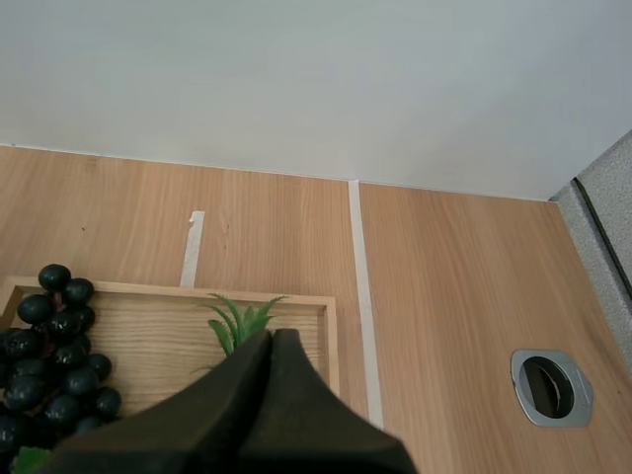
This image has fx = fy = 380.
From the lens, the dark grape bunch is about 24.3 cm away.
